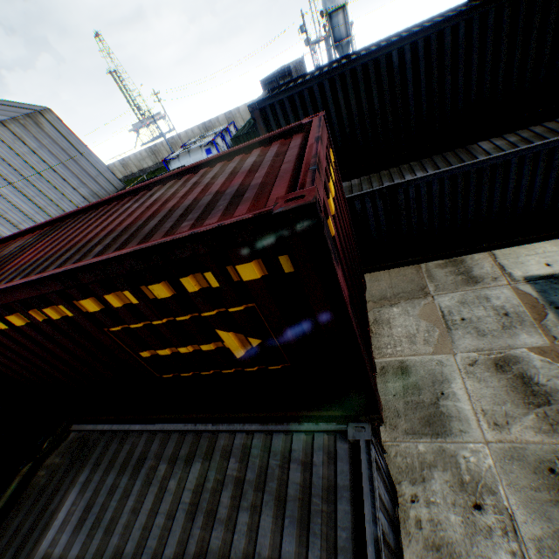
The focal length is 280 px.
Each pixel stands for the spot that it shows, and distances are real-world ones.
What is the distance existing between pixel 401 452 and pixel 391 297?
14.4 feet

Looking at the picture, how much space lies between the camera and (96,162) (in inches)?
1244

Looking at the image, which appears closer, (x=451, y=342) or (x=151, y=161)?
(x=451, y=342)

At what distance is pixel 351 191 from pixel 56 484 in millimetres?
9428

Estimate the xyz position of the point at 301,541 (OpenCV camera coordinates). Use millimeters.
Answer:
(236, 2781, 2961)

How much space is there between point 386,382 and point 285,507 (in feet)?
14.4

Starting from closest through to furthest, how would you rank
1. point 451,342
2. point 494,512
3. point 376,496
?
point 376,496 < point 494,512 < point 451,342

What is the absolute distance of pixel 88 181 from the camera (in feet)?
98.4

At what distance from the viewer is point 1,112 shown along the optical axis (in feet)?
87.5

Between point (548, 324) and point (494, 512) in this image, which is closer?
point (494, 512)

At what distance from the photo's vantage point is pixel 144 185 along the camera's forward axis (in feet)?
14.9

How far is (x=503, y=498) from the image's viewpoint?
467 centimetres

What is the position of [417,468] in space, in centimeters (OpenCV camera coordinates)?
(266, 363, 537)

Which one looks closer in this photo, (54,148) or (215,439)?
(215,439)

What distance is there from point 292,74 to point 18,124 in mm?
25766

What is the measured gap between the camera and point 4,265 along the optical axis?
4.15m

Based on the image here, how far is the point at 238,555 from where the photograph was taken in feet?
10.0

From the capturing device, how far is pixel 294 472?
11.3 ft

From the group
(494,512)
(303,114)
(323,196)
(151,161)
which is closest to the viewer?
(323,196)

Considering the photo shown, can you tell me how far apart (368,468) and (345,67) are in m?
8.89

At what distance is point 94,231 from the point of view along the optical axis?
3.72 m

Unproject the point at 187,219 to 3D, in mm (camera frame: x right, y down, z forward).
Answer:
(-876, -569, 2656)

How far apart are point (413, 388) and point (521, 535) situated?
2.68 meters
